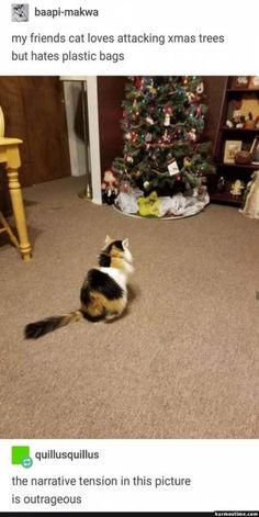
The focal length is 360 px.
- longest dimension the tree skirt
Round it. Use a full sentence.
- A ruler laid along the tree skirt would read about 3 ft.
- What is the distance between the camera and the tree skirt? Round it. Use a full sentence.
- Relative to the camera, the tree skirt sits at a depth of 12 ft.
